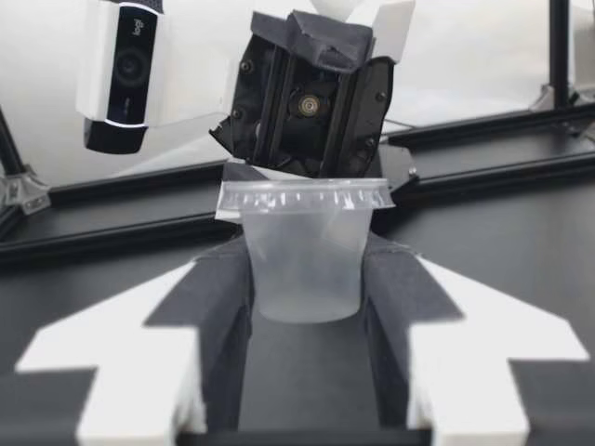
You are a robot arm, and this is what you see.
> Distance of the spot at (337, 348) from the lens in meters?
about 0.43 m
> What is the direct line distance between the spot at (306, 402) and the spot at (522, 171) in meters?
about 0.36 m
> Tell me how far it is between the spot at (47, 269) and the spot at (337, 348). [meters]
about 0.37 m
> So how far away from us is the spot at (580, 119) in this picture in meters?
about 0.74 m
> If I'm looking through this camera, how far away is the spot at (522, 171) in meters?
about 0.61 m
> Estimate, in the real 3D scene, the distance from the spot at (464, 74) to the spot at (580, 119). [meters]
about 0.18 m
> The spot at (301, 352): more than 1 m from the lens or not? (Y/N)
N
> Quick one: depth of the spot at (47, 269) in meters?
about 0.64 m
